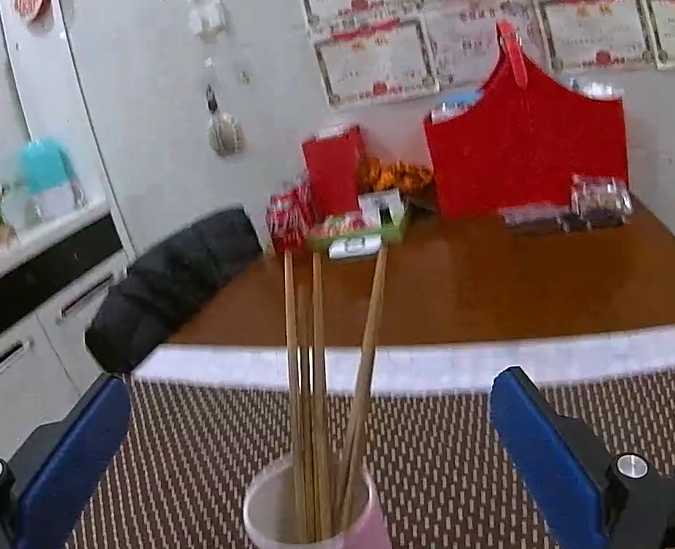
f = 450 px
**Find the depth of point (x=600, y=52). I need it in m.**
0.804 m

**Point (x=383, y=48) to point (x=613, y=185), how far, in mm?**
596 mm

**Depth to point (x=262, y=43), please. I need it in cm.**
102.6 cm

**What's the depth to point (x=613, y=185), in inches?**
28.9 in

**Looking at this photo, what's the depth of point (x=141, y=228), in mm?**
1415 mm

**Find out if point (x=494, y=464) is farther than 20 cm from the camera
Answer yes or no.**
Yes

